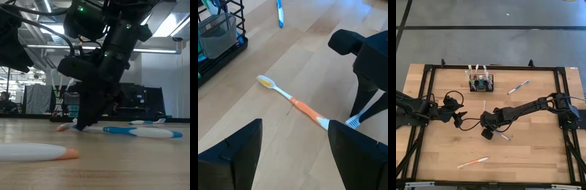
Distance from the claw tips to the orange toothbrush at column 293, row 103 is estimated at one hundred sixty-four millimetres.
